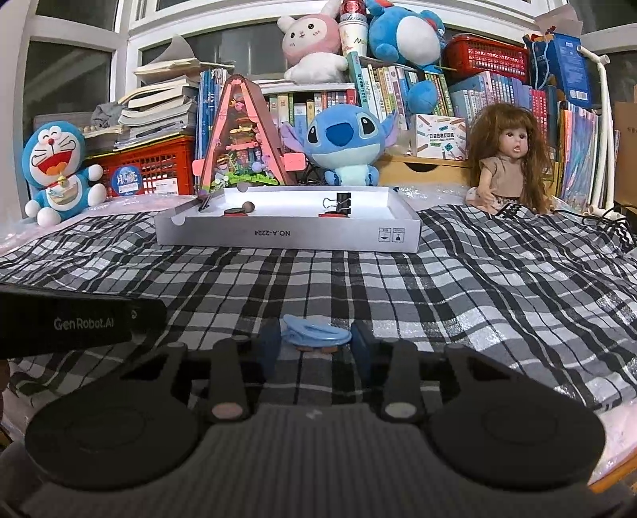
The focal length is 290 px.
So how far is the light blue clip located at (315,334) from the spot at pixel (96,142)? Answer in centimeters.
About 75.2 cm, straight-line.
depth from camera for the light blue clip located at (315,334)
Answer in centimeters.
The camera is 15.4 cm from the light blue clip located at (315,334).
Say the depth of the spot at pixel (306,316). Answer in centimeters.
I'd say 19.2 cm.
is the spot at pixel (144,51) behind the spot at pixel (96,142) depth-wise
Yes
What is the distance between the spot at pixel (177,229) and the spot at pixel (306,316), measured point to point? Answer in centimeters.
It's about 20.6 cm.
From this vantage point, how far off is the spot at pixel (184,85)? Answer in centimeters.
It's about 52.3 cm away.
